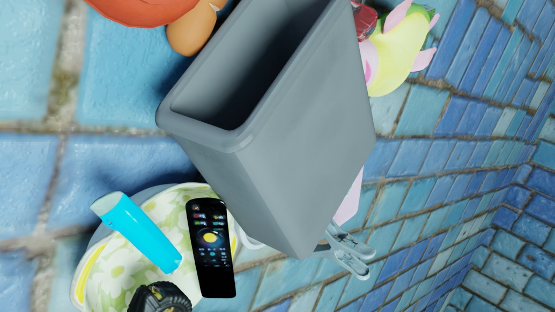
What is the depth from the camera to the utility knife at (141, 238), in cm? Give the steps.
Opposite edges: (100, 197), (174, 271)
Actual span parallel to the image plane: about 9.5 cm
Apparent span = sqrt((174 - 100)^2 + (271 - 197)^2) = 105 px
Focal length: about 490 px
Depth = focal length * actual span / apparent span = 490 * 9.5 / 105 = 44.3 cm
